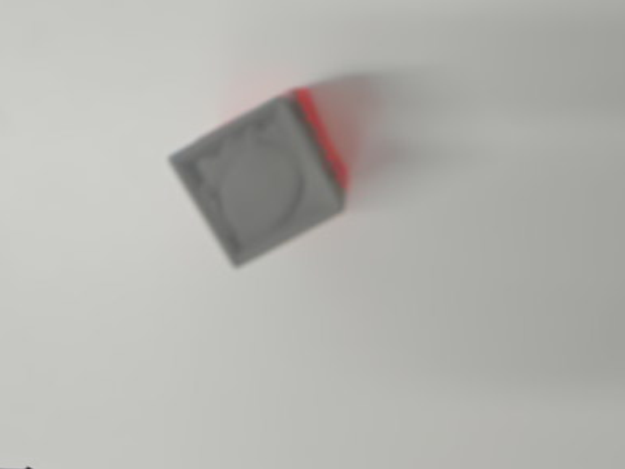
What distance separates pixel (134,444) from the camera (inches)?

19.2

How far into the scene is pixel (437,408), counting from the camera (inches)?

18.5

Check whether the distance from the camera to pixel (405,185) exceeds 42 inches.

No

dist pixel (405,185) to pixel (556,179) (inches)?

3.3

